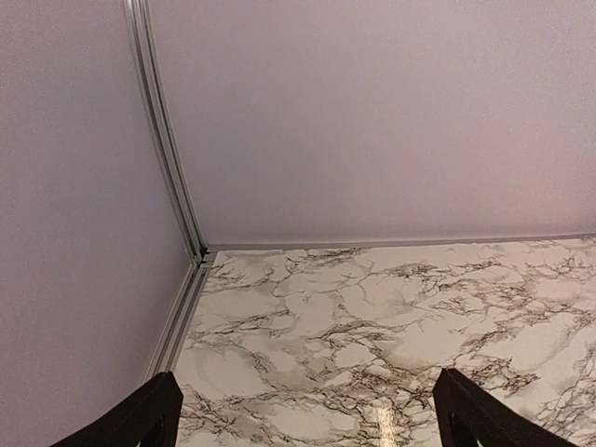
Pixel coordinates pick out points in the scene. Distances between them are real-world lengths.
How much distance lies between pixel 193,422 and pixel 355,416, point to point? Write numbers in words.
Two hundred fifteen millimetres
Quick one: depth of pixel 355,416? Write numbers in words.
Three hundred fifty millimetres
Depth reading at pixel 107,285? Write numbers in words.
Three hundred eighty-two millimetres
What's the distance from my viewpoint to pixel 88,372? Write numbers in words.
Three hundred ten millimetres
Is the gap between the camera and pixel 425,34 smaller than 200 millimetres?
Nope
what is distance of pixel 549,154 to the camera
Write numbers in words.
Four hundred ninety-seven millimetres
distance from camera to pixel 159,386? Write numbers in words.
Eighty-two millimetres
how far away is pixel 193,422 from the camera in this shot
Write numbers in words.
Three hundred fifty-one millimetres
